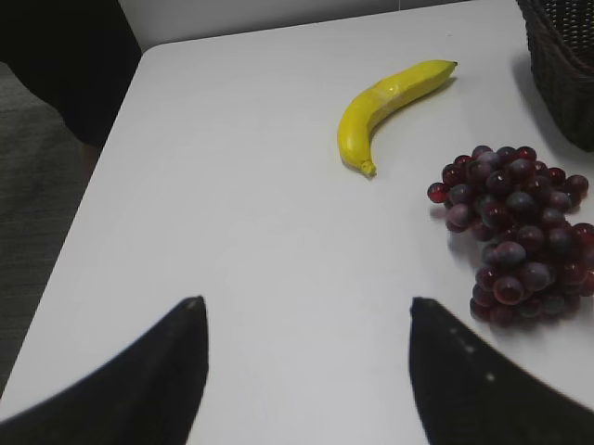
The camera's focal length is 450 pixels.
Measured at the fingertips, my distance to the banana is 40.8 cm.
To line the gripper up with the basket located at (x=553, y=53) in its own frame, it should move 20.3 cm to the right and 6.1 cm up.
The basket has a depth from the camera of 37.4 cm.
